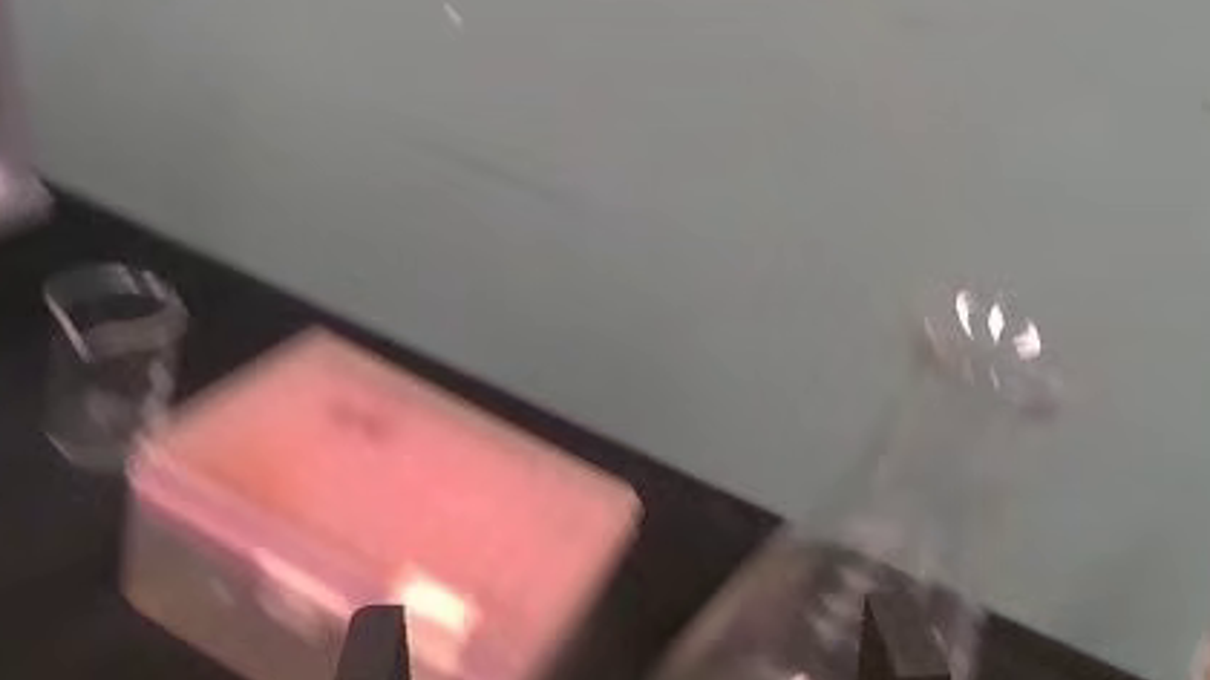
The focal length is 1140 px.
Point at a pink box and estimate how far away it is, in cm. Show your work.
Pixel: (321, 485)
Edges: (170, 428), (555, 654)
Apparent size = sqrt((555 - 170)**2 + (654 - 428)**2) = 446 px
Actual size ~ 11.7 cm
Distance from the camera = focal length * actual size / apparent size = 1140 * 11.7 / 446 = 29.9 cm
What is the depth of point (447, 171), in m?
0.74
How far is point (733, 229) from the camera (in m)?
0.68
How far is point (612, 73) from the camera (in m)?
0.68
